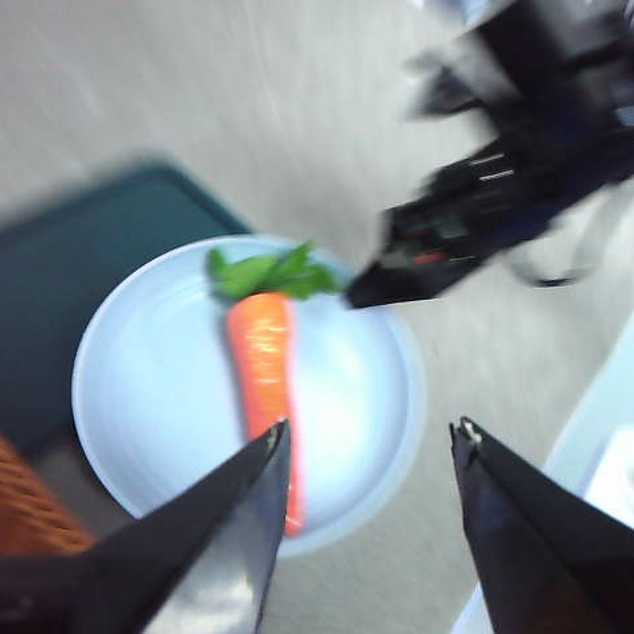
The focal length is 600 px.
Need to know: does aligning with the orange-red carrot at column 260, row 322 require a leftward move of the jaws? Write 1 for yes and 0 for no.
1
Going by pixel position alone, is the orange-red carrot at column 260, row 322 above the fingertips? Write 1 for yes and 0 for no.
1
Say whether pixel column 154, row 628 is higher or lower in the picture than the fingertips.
Lower
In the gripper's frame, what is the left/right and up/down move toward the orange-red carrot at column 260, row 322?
7.7 centimeters left and 7.3 centimeters down
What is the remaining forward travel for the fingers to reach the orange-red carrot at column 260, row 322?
About 26.3 centimeters
